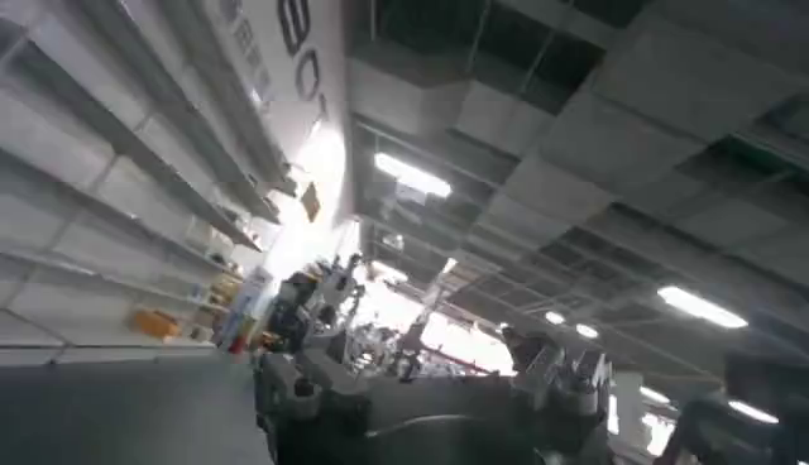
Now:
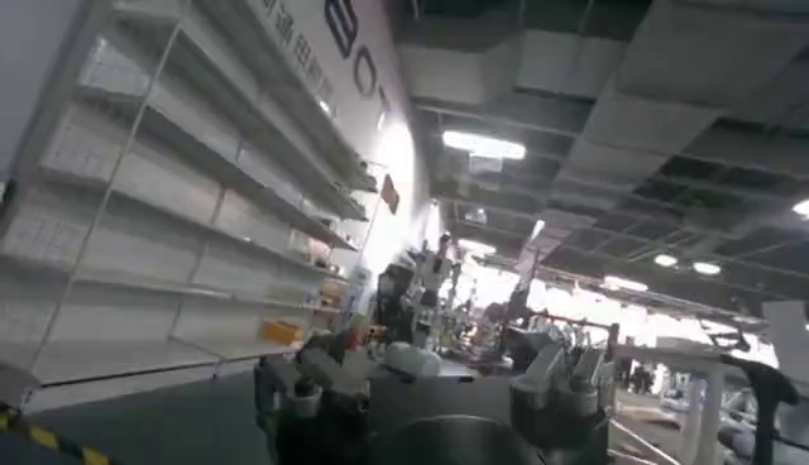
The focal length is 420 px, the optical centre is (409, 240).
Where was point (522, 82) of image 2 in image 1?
[459, 126]
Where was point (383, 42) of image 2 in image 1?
[334, 51]
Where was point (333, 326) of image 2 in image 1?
[218, 326]
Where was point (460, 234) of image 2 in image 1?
[376, 256]
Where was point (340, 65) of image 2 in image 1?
[283, 61]
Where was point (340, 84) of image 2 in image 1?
[279, 79]
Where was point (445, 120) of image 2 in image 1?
[381, 143]
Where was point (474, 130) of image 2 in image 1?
[407, 159]
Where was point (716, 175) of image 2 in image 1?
[607, 250]
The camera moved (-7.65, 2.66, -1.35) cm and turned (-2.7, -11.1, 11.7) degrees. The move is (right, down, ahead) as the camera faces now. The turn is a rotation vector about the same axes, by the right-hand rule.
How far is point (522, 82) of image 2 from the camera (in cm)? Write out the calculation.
In image 1: (459, 126)
Lens distortion: small
Corrected for the turn = (459, 126) rotated by (2.7, 11.1, -11.7) degrees = (517, 83)
Parallax in x = 517 - 522 = -5 px, too small to triangulate
Depth ≈ 495.1 cm
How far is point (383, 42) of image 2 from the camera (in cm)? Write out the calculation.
In image 1: (334, 51)
Lens distortion: small
Corrected for the turn = (334, 51) rotated by (2.7, 11.1, -11.7) degrees = (376, 43)
Parallax in x = 376 - 383 = -7 px, too small to triangulate
Depth ≈ 437.6 cm
